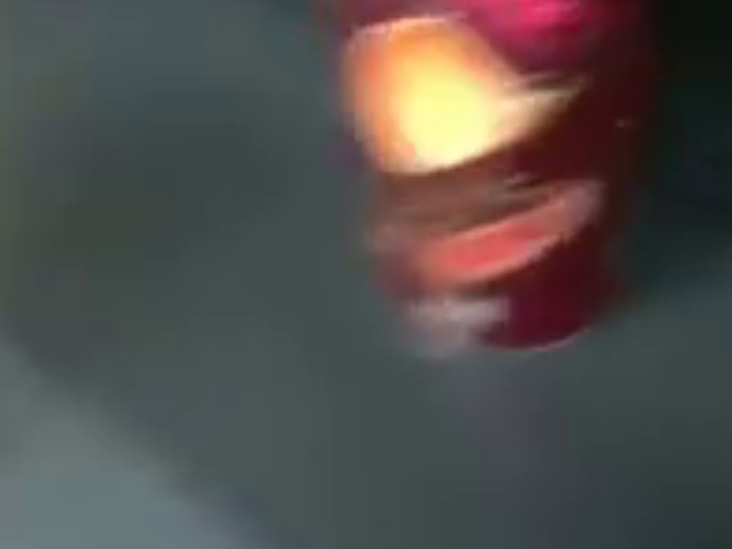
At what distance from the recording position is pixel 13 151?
411mm

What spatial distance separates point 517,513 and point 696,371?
0.062 metres

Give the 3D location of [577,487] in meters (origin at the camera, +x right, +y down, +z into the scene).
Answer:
(0.053, 0.054, 0.307)

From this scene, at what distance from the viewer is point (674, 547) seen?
29.3 centimetres

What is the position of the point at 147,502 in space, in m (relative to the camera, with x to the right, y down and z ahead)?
(-0.059, 0.061, 0.321)

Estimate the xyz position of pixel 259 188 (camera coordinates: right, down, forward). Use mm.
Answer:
(-34, -26, 394)

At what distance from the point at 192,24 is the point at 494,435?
0.663ft

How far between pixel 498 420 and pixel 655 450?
0.041 m

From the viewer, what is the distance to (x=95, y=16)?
44.7 centimetres

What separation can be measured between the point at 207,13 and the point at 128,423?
17.2 cm

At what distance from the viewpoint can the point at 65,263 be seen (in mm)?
380

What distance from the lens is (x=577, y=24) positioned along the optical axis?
0.802 feet

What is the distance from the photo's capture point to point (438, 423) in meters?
0.325

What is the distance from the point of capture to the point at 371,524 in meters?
0.308

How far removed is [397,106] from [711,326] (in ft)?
0.380

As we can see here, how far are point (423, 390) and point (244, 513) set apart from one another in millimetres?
59

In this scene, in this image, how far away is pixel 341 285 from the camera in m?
0.363

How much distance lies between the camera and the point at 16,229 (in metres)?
0.389
